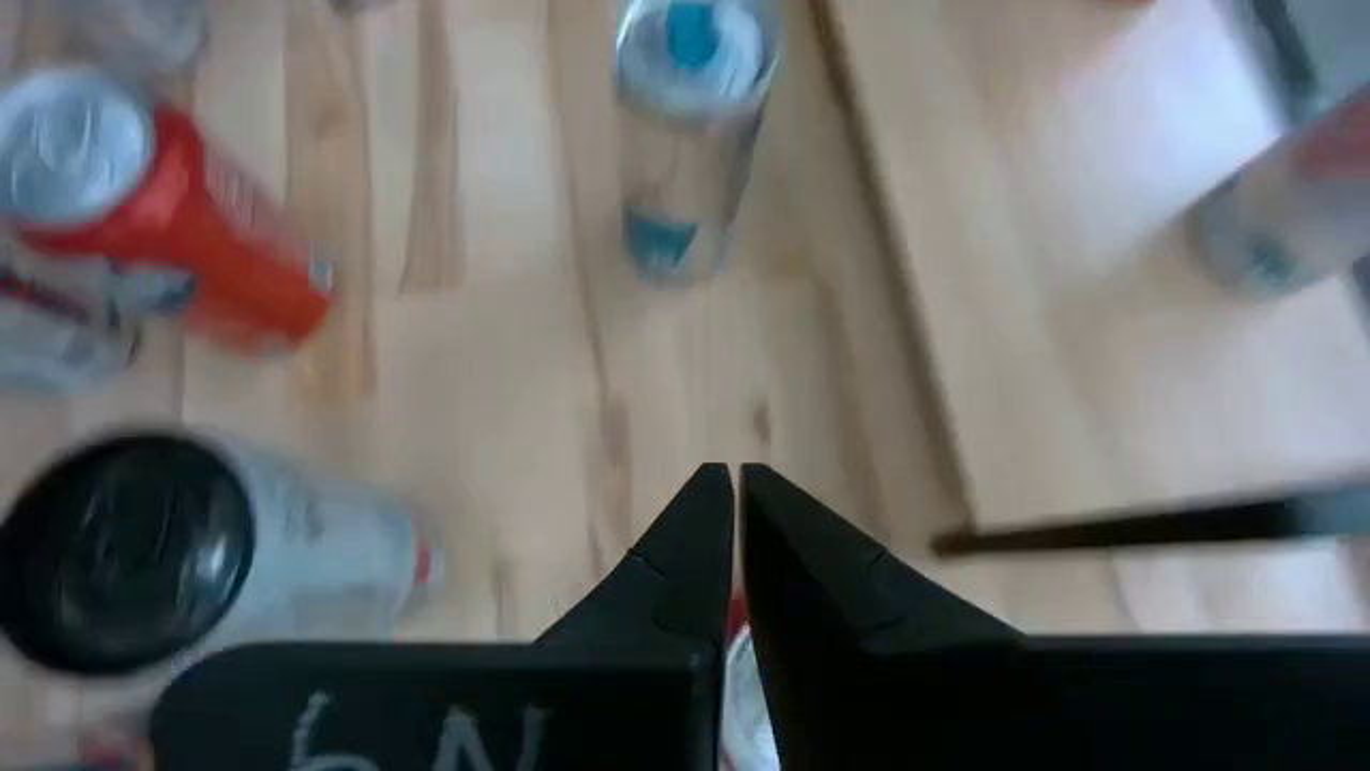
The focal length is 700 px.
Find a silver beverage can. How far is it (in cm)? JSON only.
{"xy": [696, 56], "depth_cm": 21.5}
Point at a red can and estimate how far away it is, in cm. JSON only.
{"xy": [125, 191], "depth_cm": 20.8}
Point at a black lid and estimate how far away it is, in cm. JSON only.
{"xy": [125, 532], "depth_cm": 15.1}
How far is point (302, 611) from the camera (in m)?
0.18
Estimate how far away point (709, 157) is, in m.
0.23
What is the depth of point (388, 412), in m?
0.31
